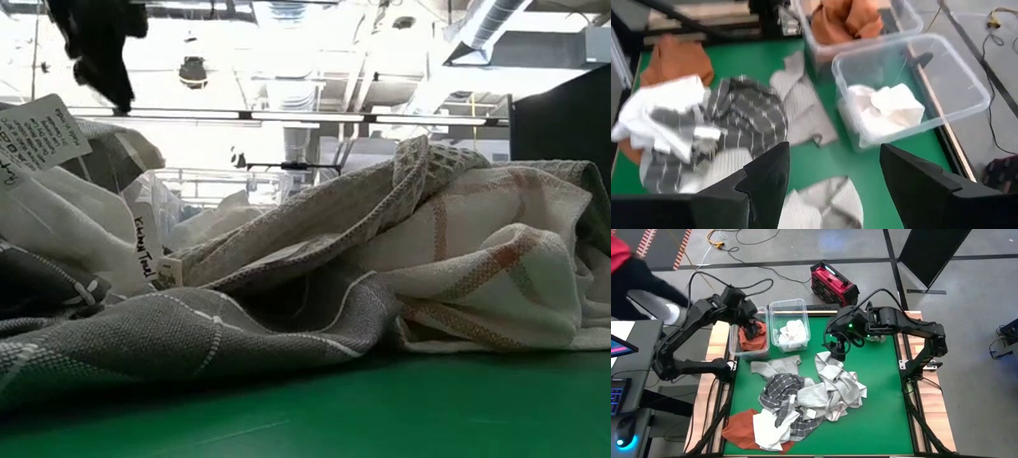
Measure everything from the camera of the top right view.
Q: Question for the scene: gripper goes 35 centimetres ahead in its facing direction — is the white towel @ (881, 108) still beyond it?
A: No
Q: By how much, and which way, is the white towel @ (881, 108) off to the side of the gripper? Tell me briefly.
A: Should be 10.6 centimetres to the right.
